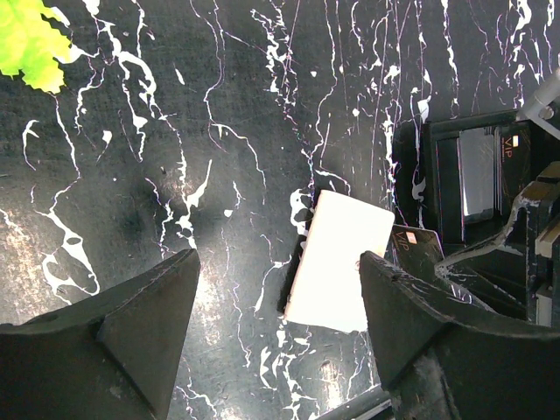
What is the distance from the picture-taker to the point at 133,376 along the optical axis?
8.4 centimetres

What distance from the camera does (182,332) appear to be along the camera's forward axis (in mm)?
126

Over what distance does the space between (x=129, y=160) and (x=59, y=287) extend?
3.41 inches

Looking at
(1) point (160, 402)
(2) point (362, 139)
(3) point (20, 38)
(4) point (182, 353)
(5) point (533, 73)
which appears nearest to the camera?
(1) point (160, 402)

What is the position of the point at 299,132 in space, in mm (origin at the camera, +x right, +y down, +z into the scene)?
(14, -62, 262)

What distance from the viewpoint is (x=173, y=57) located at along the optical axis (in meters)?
0.216

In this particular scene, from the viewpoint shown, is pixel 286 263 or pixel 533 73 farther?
pixel 533 73

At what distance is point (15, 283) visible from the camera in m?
0.191

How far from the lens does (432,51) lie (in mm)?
315

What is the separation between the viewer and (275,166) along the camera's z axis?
256 mm

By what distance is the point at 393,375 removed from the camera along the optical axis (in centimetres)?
10.3

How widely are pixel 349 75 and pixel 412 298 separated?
9.10 inches

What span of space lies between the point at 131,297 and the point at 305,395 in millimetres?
249

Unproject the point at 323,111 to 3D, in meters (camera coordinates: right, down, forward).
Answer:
(0.033, -0.080, 0.269)

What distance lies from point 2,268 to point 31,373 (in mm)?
177

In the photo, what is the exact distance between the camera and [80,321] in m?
0.070

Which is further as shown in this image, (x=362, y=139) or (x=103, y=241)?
(x=362, y=139)

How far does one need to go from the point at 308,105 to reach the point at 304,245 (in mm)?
108

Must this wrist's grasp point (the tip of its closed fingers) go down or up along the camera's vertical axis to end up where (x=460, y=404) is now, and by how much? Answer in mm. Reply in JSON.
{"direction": "down", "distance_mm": 19}

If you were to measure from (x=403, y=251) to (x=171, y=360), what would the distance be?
246 mm

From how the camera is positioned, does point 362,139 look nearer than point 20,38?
No

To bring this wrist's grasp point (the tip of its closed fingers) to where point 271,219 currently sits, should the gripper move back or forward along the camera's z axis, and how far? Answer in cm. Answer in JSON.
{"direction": "forward", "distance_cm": 11.0}

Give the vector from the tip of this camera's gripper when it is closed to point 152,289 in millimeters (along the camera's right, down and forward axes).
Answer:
(-35, 2, -53)

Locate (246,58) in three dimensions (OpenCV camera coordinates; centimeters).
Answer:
(-2.4, -10.8, 23.8)

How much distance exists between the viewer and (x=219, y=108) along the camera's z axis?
233 mm

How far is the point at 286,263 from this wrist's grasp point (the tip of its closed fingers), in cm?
12.1

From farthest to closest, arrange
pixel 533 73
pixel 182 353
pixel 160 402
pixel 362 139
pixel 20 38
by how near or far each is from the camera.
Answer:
pixel 533 73 > pixel 362 139 > pixel 182 353 > pixel 20 38 > pixel 160 402
